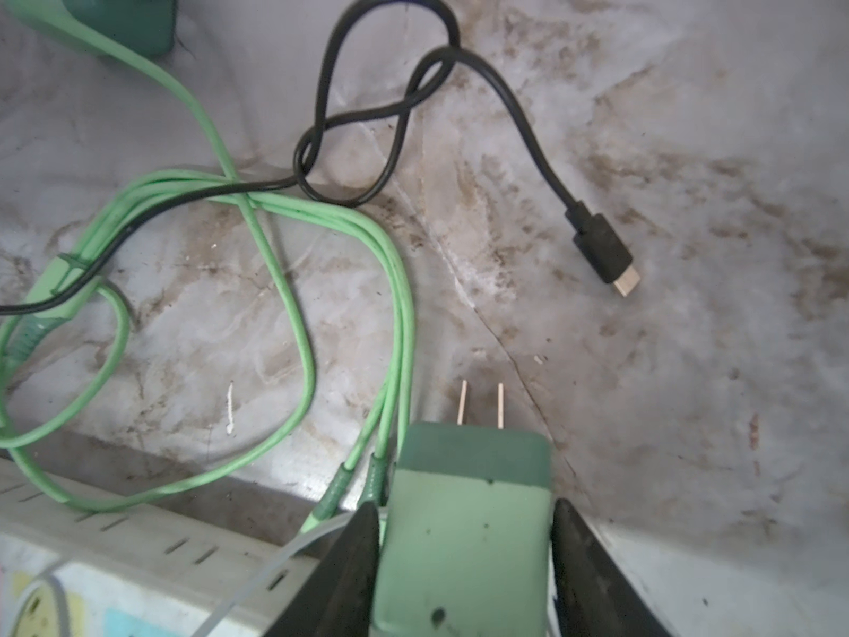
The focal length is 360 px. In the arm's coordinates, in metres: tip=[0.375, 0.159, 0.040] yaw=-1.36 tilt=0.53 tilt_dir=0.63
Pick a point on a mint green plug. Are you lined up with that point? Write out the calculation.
Mint green plug: pixel (462, 540)
Where the gripper would land: (467, 519)
Offset right in the image: about 0.002 m
Offset up in the image: about 0.002 m
Image right, in the arm's axes = (cos(yaw), sin(yaw)) = (cos(-1.36), sin(-1.36)) = (0.209, -0.978)
Image up, in the arm's axes = (-sin(yaw), cos(yaw)) = (0.978, 0.209)
Move = offset right * image right + offset up * image up = 0.002 * (0.209, -0.978) + 0.002 * (0.978, 0.209) = (0.002, -0.002) m
Target = tip + move = (0.375, 0.159) + (0.002, -0.002) = (0.377, 0.157) m
Distance to move = sqrt(0.002^2 + (-0.002)^2) = 0.003 m
Lined up (within 0.02 m)? 0.003 < 0.02, so yes
